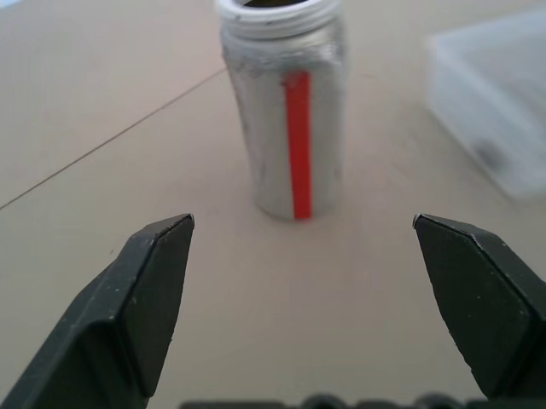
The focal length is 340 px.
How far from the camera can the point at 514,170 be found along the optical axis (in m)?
0.16

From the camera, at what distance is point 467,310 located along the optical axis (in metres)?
0.08

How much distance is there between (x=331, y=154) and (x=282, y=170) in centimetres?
2.4

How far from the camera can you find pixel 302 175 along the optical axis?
0.16 metres

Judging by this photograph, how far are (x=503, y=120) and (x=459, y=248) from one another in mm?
117

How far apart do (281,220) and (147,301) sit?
119 millimetres

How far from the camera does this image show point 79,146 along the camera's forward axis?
241 millimetres

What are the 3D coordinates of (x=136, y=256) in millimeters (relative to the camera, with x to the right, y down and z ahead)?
(-28, 10, 69)

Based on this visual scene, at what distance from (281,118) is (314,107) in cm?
1.4

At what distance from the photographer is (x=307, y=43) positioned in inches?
4.63

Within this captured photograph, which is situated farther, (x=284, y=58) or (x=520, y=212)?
(x=520, y=212)

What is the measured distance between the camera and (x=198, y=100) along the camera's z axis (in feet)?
0.85

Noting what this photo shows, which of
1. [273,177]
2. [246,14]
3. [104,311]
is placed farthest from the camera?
[273,177]

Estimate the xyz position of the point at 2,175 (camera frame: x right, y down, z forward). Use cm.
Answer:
(-18.8, -2.1, 23.2)

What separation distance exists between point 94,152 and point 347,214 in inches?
7.06

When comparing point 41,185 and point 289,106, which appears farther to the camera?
point 41,185

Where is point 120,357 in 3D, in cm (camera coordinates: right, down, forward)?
(-2.7, 2.7, 6.0)

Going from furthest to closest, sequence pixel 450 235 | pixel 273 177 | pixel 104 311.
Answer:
1. pixel 273 177
2. pixel 450 235
3. pixel 104 311

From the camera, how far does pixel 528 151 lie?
0.15 meters

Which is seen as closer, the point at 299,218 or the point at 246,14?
the point at 246,14

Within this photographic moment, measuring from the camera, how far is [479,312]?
2.85 inches

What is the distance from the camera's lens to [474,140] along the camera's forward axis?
0.19 m

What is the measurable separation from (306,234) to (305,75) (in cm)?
8.0
